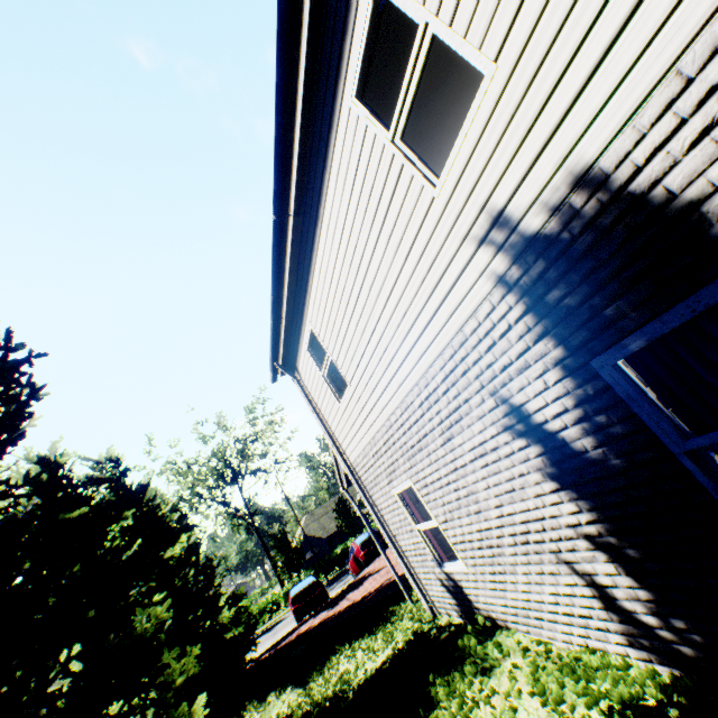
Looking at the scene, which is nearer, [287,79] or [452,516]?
[287,79]

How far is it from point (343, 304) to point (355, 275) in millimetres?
718

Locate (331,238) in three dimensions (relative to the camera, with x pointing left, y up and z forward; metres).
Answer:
(0.40, 1.75, 5.21)

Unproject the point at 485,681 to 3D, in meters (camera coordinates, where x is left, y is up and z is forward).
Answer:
(-1.49, -3.80, 4.23)

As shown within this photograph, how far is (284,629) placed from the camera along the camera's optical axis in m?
26.3

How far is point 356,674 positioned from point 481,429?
288 inches

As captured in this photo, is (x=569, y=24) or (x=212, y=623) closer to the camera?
(x=569, y=24)

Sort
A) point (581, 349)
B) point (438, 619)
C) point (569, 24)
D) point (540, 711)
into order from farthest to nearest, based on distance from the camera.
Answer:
point (438, 619), point (540, 711), point (581, 349), point (569, 24)

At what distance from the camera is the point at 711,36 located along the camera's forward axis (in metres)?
1.64

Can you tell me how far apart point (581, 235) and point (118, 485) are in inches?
668

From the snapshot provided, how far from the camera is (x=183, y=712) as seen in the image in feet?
16.6

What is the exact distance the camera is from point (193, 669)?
934cm

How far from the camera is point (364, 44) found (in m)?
3.34

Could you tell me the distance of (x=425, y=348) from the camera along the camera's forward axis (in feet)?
14.2

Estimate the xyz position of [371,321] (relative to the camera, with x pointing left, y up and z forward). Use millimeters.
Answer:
(-185, 538, 5137)

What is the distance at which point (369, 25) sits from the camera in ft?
10.6

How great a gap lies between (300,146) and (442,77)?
2.27 m

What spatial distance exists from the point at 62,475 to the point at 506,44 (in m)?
12.6

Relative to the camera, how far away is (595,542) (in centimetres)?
329

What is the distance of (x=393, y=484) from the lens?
673cm

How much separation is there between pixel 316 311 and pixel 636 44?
535 centimetres

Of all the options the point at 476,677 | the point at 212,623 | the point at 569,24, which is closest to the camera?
the point at 569,24

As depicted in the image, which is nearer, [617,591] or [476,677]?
[617,591]
